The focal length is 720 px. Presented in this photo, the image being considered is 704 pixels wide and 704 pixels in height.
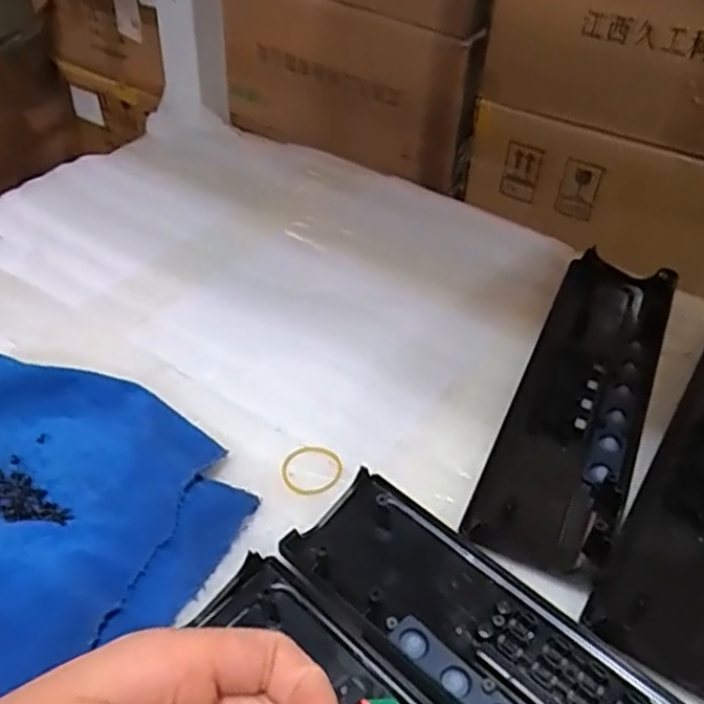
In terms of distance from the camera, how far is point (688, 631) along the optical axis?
1.005 ft

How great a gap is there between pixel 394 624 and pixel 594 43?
0.80 metres

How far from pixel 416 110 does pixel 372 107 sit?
0.08 metres

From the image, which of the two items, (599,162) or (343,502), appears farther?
(599,162)

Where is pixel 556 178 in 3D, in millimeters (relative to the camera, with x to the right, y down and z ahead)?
(281, -238, 988)

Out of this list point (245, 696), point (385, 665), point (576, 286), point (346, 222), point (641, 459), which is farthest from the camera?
point (346, 222)

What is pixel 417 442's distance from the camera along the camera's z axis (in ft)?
1.27

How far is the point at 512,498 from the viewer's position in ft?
1.17

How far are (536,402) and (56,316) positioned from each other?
29.8 cm

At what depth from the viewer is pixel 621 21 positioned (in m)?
0.84

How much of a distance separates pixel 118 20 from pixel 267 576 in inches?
55.78

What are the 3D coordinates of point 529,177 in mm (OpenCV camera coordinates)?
(249, -244, 1009)

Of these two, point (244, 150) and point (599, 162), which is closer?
point (244, 150)

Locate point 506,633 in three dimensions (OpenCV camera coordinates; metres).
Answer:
(0.066, 0.120, 0.306)

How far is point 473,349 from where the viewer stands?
0.43 metres

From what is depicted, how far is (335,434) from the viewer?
39.0 centimetres

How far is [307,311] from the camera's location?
0.46 meters

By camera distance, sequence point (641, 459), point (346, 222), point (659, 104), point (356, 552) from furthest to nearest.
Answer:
1. point (659, 104)
2. point (346, 222)
3. point (641, 459)
4. point (356, 552)

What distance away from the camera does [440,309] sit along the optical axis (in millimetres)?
462

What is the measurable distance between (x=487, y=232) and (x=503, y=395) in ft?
0.54

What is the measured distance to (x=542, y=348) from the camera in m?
0.44

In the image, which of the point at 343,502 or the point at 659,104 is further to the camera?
the point at 659,104

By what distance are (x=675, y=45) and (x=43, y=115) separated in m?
1.38
